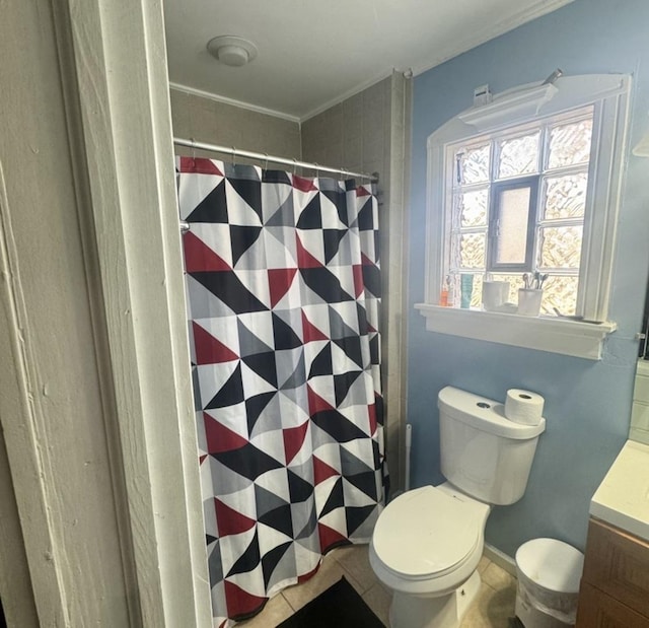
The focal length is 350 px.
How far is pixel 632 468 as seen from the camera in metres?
1.10

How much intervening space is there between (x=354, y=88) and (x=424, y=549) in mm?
2111

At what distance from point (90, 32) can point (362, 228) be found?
59.5 inches

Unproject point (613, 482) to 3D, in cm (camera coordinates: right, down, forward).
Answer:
(87, 51, 104)

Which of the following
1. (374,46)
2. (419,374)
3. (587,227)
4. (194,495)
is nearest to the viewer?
(194,495)

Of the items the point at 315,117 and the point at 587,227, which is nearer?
the point at 587,227

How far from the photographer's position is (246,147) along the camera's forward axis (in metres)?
2.03

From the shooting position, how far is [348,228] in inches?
65.6

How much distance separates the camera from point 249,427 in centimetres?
142

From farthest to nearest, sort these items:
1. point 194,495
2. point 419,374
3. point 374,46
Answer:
point 419,374, point 374,46, point 194,495

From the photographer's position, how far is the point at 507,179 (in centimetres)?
151

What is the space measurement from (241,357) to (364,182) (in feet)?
3.67

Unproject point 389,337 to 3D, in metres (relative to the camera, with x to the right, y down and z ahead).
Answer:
(0.35, 0.13, 1.87)

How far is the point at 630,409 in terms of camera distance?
122 cm

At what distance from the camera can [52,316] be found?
306 mm

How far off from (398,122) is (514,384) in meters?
1.35

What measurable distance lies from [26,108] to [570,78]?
63.5 inches

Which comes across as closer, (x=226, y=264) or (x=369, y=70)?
(x=226, y=264)

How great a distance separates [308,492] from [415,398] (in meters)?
0.74

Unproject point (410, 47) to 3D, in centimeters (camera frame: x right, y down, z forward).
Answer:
(37, -115, 150)

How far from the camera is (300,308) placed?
1525 mm

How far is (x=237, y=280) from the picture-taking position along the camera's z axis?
1330 mm
